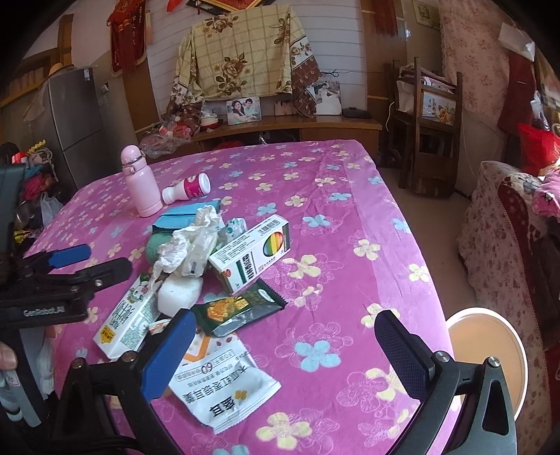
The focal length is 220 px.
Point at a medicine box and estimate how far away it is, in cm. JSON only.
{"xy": [252, 255], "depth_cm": 24.1}
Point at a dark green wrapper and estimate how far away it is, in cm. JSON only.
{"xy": [237, 310], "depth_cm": 19.6}
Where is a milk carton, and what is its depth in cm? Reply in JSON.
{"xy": [127, 314], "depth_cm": 18.8}
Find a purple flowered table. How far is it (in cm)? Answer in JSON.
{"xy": [343, 195], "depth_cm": 39.5}
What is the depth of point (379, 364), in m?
0.169
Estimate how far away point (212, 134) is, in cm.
127.5
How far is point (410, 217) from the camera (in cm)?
102.4
